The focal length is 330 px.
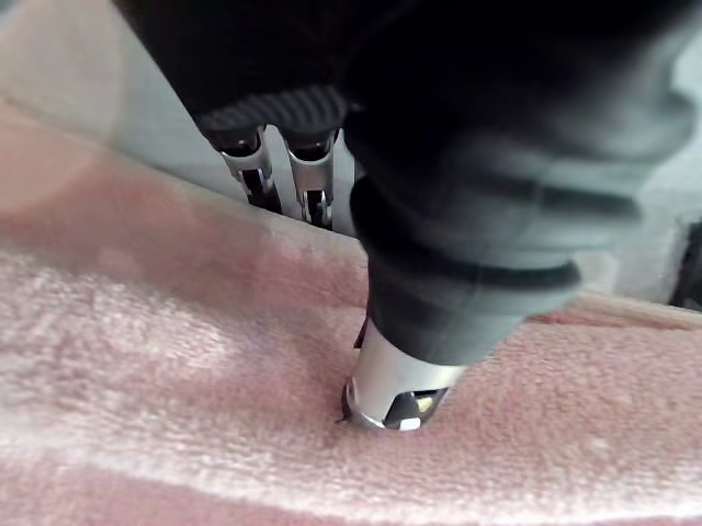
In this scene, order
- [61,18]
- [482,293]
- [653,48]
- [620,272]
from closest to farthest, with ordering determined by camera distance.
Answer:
[653,48]
[482,293]
[61,18]
[620,272]

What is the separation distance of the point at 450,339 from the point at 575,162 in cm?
3.9

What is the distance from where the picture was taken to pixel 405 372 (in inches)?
2.87

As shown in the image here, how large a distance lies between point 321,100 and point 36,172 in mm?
167

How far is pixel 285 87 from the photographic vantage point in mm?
73

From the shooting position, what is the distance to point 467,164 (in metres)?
0.051

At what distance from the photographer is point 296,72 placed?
6.8cm

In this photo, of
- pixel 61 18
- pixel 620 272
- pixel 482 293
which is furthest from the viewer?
pixel 620 272

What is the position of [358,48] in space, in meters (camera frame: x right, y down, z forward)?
(0.000, -0.036, 0.054)

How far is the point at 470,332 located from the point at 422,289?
0.052ft

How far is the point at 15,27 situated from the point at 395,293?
0.175 m

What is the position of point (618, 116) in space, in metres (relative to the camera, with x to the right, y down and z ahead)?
(0.034, -0.021, 0.044)

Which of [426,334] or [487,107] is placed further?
[426,334]

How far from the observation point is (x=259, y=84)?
0.075 metres

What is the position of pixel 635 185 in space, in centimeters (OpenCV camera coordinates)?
(4.6, -1.5, 5.5)

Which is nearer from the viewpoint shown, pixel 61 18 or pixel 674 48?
pixel 674 48

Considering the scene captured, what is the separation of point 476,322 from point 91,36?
16.6 centimetres

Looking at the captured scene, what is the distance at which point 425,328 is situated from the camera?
0.223ft

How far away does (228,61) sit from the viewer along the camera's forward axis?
0.072 meters

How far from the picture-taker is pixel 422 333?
0.069 meters

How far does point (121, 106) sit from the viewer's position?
0.129 meters

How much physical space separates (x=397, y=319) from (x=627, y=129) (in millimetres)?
48

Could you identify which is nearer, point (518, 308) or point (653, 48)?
point (653, 48)
